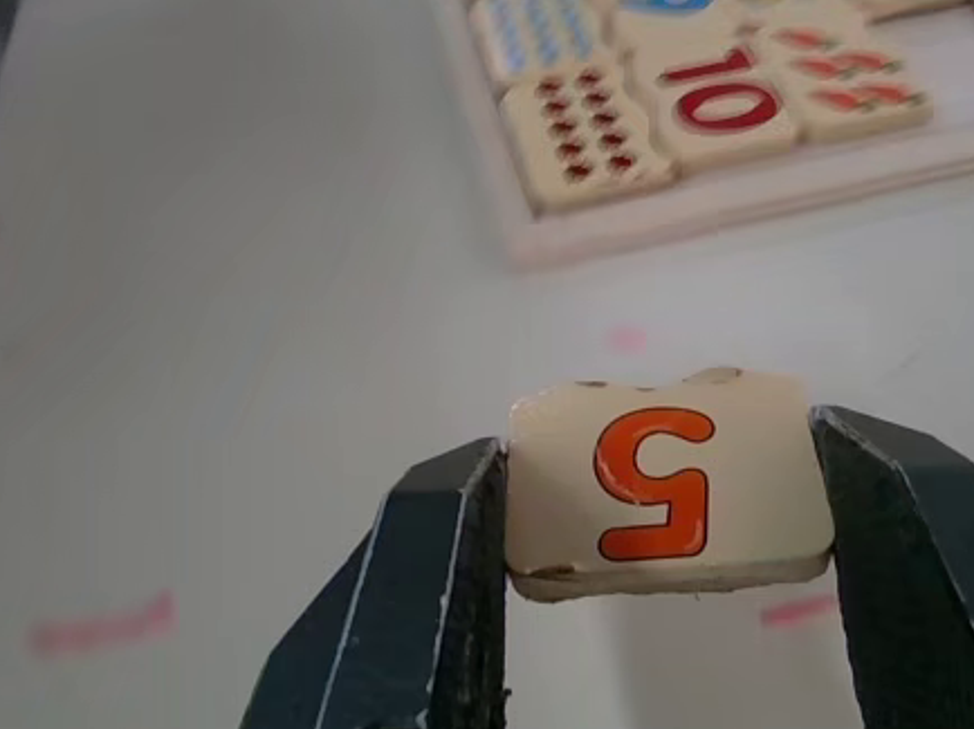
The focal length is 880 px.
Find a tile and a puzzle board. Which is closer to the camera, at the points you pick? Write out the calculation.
Tile: pixel (676, 487), depth: about 9.8 cm
Puzzle board: pixel (696, 45), depth: about 18.9 cm
Comparison: 9.8 < 18.9
Answer: tile
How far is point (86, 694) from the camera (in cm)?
12.4
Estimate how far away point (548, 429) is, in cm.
10.3
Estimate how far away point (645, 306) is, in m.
0.156
